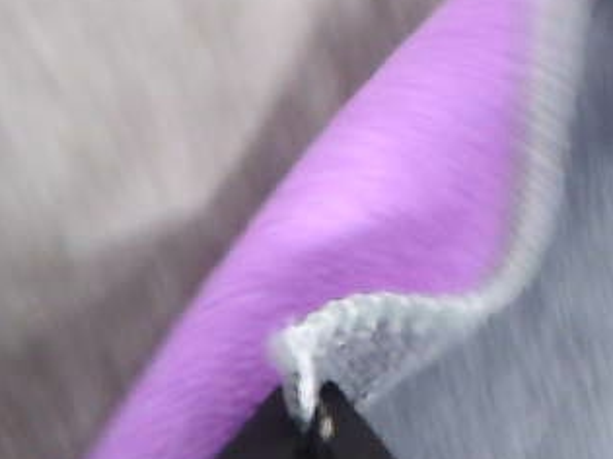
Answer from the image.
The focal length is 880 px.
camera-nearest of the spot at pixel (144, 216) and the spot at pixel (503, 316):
spot at pixel (144, 216)
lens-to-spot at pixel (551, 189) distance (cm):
19.7
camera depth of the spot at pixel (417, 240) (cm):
15.5
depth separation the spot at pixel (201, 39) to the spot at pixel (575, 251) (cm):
5.8
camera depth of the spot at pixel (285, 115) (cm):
15.5
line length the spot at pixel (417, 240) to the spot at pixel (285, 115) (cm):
3.2
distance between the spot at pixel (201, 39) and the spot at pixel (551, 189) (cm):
9.2
